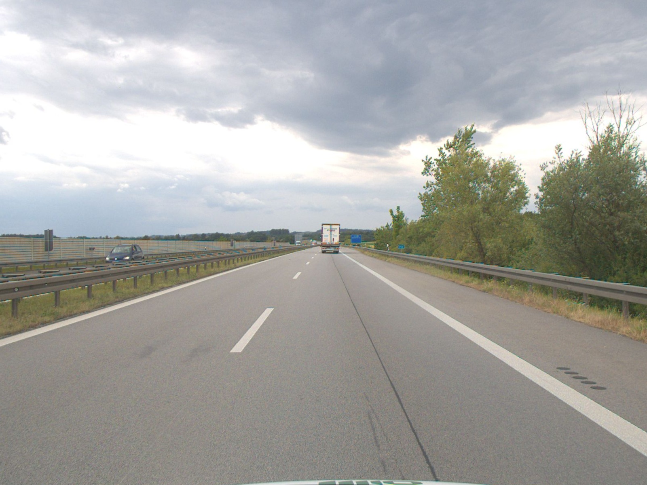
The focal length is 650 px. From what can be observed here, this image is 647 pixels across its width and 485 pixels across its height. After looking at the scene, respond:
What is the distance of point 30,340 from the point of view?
9.90m

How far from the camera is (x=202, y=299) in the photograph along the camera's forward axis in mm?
16953

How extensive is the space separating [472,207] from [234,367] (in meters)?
30.3

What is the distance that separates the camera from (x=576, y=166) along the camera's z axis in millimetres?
21249

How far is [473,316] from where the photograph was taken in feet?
43.9

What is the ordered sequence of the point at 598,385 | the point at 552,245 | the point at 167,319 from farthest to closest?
the point at 552,245 → the point at 167,319 → the point at 598,385

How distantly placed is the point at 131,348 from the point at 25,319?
12.9 feet

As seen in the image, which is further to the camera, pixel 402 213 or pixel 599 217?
pixel 402 213

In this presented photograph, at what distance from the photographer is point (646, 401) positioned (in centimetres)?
627

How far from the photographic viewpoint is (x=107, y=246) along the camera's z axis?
6187cm

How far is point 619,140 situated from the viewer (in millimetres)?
20224

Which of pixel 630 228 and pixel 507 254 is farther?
pixel 507 254

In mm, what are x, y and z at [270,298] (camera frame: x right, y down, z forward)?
(-1409, 1416, 17351)

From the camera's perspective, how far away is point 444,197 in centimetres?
3875

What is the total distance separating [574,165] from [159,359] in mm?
15782

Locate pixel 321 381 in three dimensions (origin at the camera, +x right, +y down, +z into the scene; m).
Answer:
(-0.02, 1.44, 7.12)

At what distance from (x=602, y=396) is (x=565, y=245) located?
54.6 feet

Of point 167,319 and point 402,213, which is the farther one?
point 402,213

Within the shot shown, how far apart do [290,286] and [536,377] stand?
1496 centimetres

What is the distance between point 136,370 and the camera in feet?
25.2

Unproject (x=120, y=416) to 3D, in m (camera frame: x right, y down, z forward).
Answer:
(-1.75, 1.43, 5.66)

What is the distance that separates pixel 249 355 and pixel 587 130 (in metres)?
18.5

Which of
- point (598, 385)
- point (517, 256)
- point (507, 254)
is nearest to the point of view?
point (598, 385)
